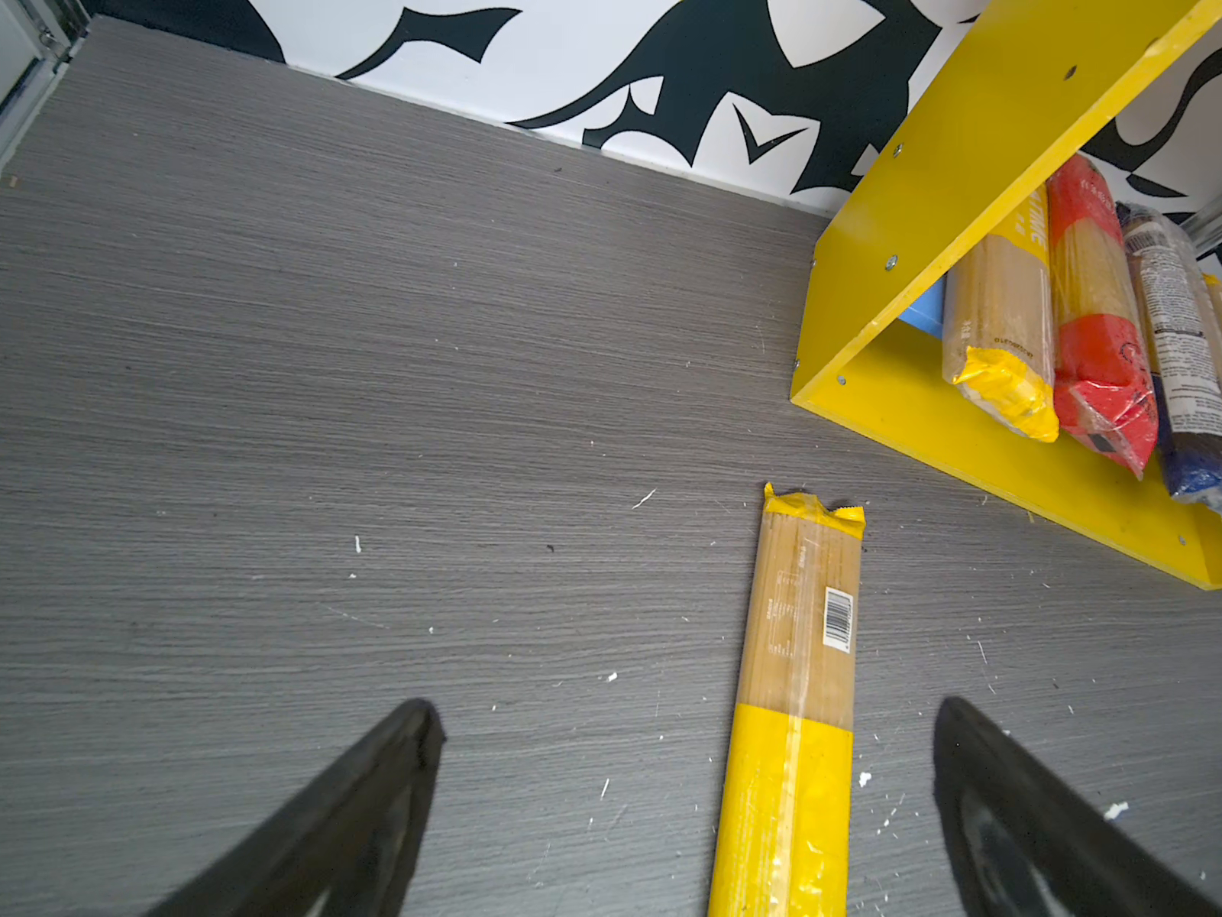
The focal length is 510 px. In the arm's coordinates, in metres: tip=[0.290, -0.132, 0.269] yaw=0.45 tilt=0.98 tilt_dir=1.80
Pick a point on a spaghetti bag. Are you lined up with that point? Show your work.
Spaghetti bag: pixel (999, 297)
Where the gripper would land if lowered straight down: (544, 725)
Offset right in the picture ≈ 0.244 m
Offset up in the picture ≈ 0.227 m
Picture right, in the arm's axes = (cos(yaw), sin(yaw)) = (cos(0.45), sin(0.45)) = (0.900, 0.435)
Picture up, in the arm's axes = (-sin(yaw), cos(yaw)) = (-0.435, 0.900)
Move = offset right * picture right + offset up * picture up = 0.244 * (0.900, 0.435) + 0.227 * (-0.435, 0.900) = (0.121, 0.310) m
New position = tip + move = (0.290, -0.132) + (0.121, 0.310) = (0.411, 0.178) m
Distance to move = sqrt(0.121^2 + 0.310^2) = 0.333 m
Lined up (within 0.02 m)? 0.333 >= 0.02, so no
